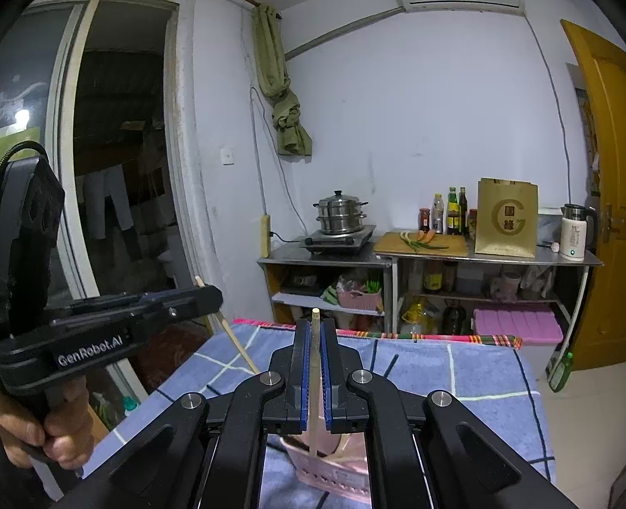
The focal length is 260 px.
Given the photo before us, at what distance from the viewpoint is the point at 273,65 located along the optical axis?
124.1 centimetres

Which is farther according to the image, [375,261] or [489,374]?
[375,261]

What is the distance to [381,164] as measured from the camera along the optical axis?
1.445 m

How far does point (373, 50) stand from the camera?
1202 millimetres

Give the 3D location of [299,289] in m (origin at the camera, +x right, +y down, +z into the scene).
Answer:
(-0.077, 0.208, 1.503)

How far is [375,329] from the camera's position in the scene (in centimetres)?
142.7

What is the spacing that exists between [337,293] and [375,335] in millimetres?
722

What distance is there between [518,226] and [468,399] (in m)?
0.823

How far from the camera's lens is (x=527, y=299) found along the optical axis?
103.0 cm

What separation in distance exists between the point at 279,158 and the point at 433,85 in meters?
1.089

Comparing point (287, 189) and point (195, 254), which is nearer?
point (195, 254)

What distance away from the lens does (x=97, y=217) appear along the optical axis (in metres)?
1.838

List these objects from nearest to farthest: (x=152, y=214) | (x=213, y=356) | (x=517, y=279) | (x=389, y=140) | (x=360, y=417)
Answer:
(x=360, y=417)
(x=213, y=356)
(x=517, y=279)
(x=389, y=140)
(x=152, y=214)

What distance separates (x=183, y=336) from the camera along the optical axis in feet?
6.225

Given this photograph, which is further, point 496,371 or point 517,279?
point 517,279

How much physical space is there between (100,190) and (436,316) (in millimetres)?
3084

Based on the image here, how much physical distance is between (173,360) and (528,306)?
7.834ft

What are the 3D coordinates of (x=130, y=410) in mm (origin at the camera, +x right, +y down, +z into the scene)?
(-769, 648, 715)

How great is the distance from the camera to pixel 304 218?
1791 mm

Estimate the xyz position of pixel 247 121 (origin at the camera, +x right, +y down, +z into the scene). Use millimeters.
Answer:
(-372, -759, 1289)

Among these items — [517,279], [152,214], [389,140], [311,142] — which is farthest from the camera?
[152,214]

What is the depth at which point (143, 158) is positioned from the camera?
7.884 feet

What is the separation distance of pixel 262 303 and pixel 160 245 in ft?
7.430
